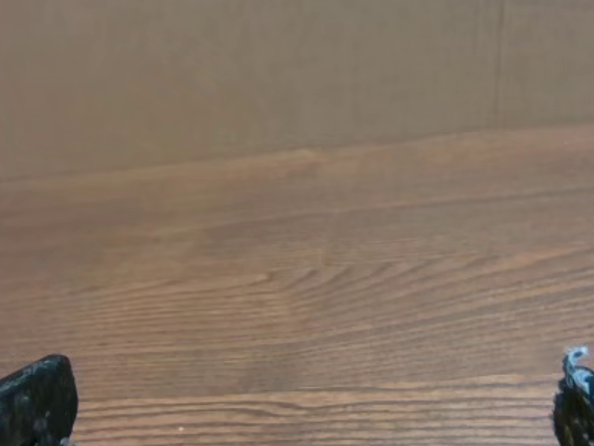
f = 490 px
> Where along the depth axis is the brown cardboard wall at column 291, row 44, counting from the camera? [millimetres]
566 millimetres
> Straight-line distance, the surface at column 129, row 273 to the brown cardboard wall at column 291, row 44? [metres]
0.312 metres
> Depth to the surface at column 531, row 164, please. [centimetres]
50.0 centimetres
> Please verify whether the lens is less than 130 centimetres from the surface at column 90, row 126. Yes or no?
yes
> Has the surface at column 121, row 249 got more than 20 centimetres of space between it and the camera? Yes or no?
yes
